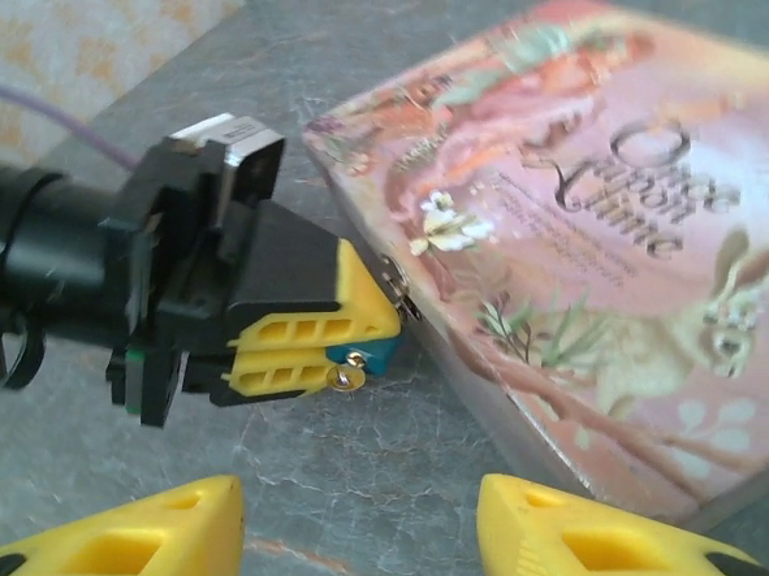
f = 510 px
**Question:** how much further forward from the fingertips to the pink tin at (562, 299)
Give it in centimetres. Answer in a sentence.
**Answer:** Only counting the approach direction, the pink tin at (562, 299) is forward of the fingertip plane by 8 centimetres.

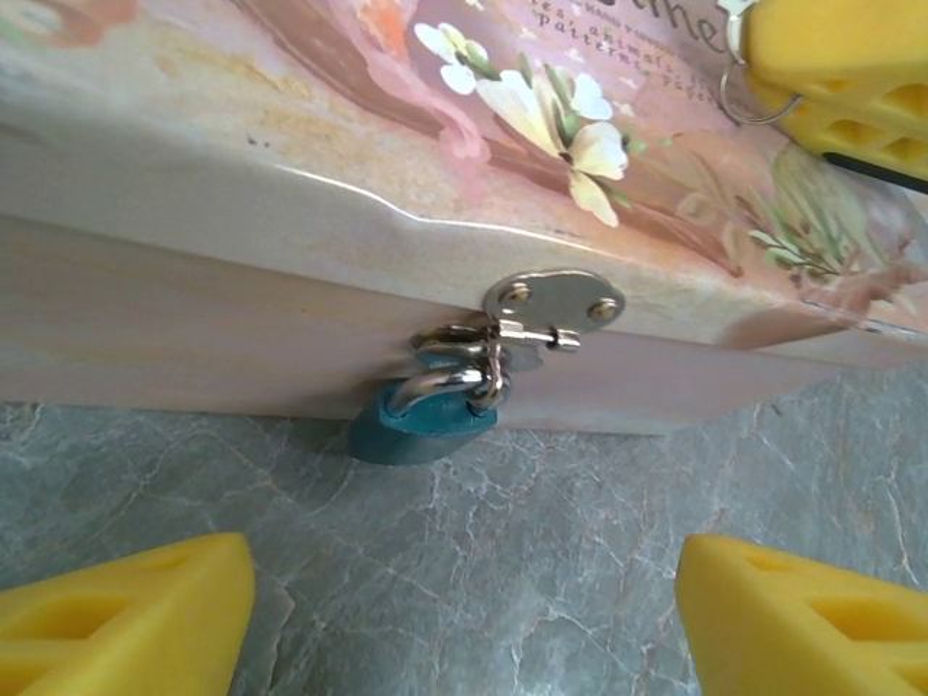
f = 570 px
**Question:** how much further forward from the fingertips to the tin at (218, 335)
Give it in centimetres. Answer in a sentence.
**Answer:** Only counting the approach direction, the tin at (218, 335) is forward of the fingertip plane by 1 centimetre.

